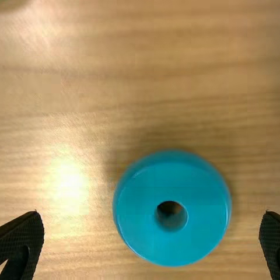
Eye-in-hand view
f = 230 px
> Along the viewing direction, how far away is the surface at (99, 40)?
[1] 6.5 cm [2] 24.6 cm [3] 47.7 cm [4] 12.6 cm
4
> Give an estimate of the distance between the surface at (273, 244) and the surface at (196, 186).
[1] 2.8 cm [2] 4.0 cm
2
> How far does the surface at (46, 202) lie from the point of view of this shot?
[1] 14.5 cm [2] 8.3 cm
1
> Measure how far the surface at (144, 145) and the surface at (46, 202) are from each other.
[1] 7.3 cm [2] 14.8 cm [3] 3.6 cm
1
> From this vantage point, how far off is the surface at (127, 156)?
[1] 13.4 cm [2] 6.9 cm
1
